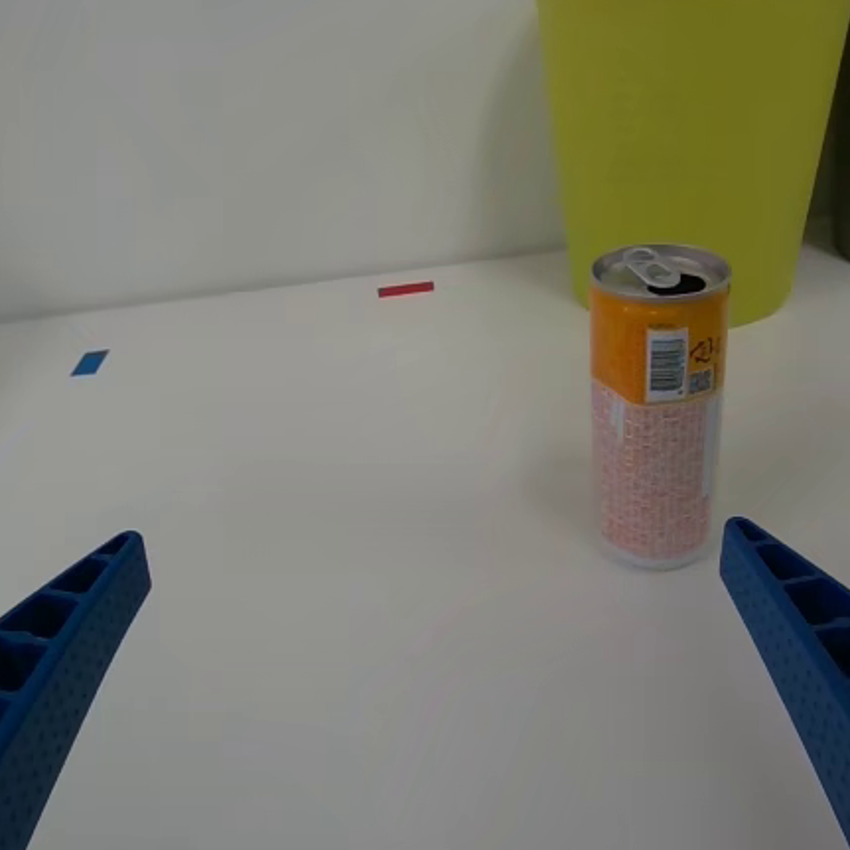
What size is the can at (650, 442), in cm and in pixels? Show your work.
Physical span ≈ 13.6 cm
Edge pixels: (643, 564), (663, 245)
Span in the image = √((663 − 643)² + (564 − 245)²) = 320 px
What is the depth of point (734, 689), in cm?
27.6
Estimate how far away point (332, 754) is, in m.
0.27
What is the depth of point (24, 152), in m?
0.61
